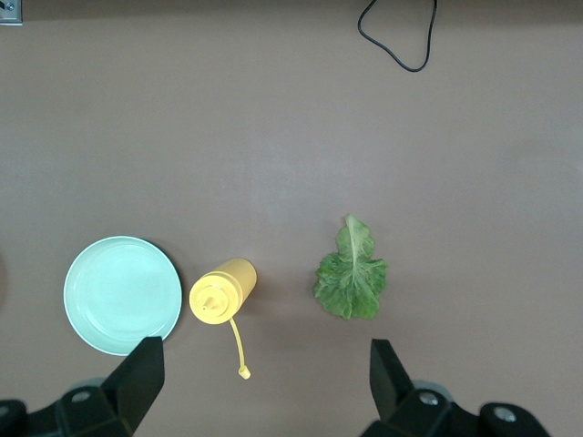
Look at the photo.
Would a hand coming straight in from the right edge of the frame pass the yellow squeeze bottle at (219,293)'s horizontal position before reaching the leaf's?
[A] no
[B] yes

[A]

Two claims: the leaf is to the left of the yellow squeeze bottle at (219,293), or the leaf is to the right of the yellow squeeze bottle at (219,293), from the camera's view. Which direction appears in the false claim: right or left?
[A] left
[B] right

[A]

